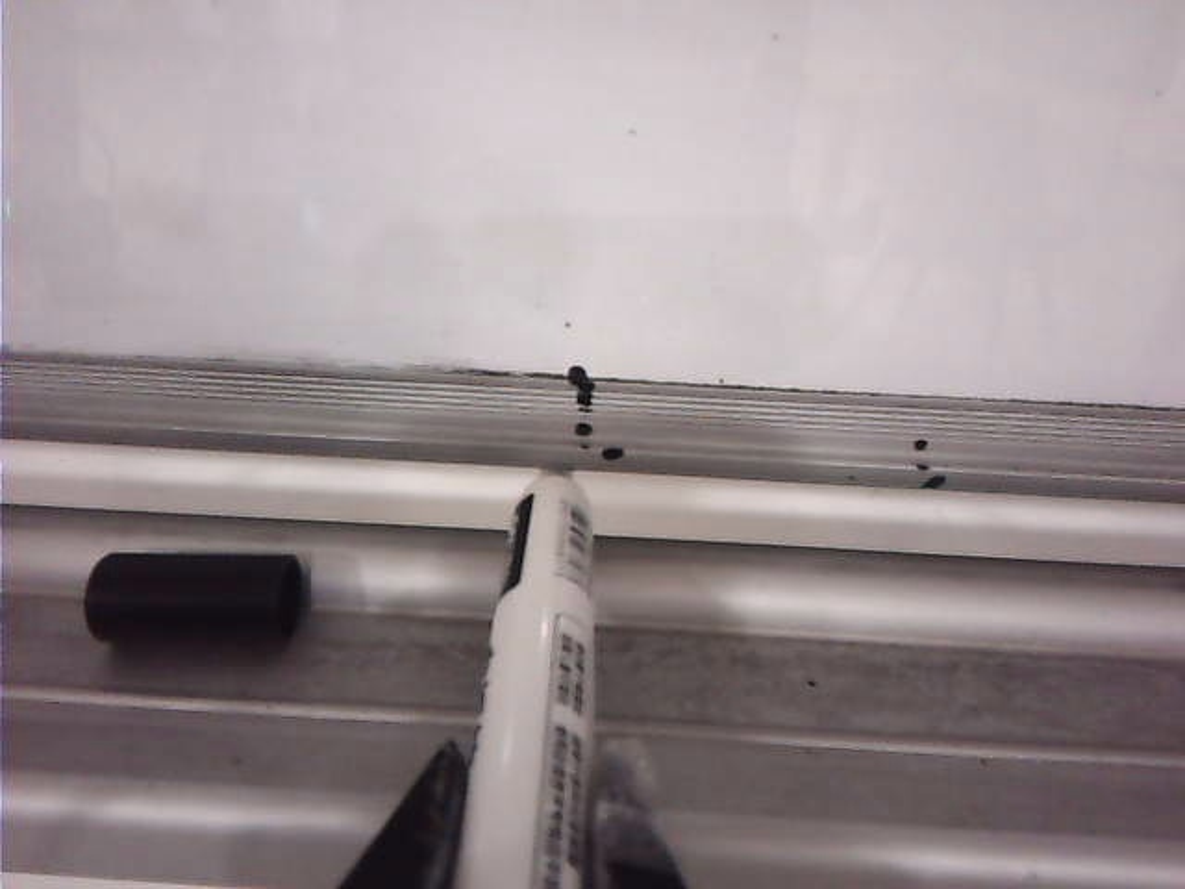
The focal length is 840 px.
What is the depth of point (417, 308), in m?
0.15
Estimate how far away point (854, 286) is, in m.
0.14
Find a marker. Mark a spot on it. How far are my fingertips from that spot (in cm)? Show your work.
Where the fingertips would meet: pixel (524, 769), depth ≈ 9.6 cm
Marker: pixel (528, 773), depth ≈ 9.1 cm
Forward = object depth - fingertip depth = 9.1 - 9.6 = -0.5 cm
Right of the fingertips ≈ 0.1 cm
Down from the fingertips ≈ -0.1 cm
Total distance = √(forward² + right² + down²) = √((-0.5)² + 0.1² + (-0.1)²) = 0.5 cm
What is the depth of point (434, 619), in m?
0.15
